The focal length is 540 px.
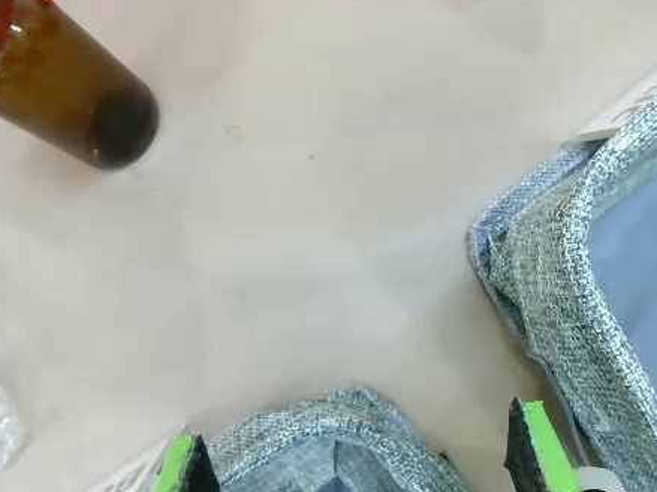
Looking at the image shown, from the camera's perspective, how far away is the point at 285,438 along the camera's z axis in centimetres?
17.0

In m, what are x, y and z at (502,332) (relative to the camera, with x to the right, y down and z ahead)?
(0.079, 0.039, 0.236)

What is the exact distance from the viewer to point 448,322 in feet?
0.79

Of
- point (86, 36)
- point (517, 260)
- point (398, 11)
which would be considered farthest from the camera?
point (398, 11)

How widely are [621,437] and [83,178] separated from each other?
0.29m

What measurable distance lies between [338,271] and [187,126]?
11.4cm

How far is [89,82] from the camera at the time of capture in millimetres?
220

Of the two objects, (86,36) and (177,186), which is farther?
(177,186)

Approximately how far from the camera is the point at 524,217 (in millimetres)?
206

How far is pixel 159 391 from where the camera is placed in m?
0.26

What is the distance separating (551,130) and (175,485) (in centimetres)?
22.6

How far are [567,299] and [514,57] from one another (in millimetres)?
170

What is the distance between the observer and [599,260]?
225mm

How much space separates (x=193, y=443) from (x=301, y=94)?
194 millimetres

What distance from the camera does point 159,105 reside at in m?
0.29

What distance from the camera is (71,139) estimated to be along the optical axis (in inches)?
9.38

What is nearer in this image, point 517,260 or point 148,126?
point 517,260

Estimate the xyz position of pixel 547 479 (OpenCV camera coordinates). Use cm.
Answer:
(4.5, 4.7, 9.9)

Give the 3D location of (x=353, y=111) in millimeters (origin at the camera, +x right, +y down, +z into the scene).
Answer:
(13, -67, 265)

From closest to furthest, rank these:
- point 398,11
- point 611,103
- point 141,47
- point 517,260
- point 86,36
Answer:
point 517,260, point 86,36, point 611,103, point 398,11, point 141,47

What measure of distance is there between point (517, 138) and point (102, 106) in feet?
0.65

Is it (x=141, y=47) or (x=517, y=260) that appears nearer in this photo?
(x=517, y=260)

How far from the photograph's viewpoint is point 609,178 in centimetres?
12.4
